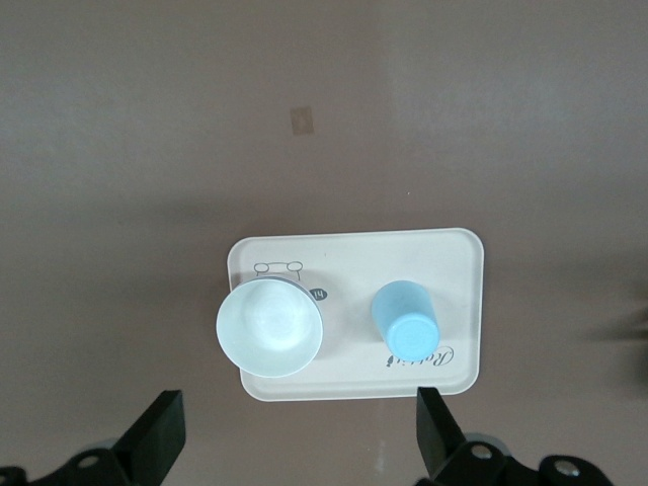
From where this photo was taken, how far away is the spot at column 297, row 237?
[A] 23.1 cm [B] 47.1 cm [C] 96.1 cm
B
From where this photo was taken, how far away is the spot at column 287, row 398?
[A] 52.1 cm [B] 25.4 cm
A
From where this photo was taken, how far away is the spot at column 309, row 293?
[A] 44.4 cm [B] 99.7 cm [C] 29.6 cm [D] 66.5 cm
A
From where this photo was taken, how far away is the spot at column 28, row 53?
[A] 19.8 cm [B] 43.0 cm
B
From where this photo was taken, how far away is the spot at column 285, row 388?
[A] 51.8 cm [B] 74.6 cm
A
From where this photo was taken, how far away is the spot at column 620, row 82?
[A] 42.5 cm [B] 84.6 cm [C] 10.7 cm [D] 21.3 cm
A
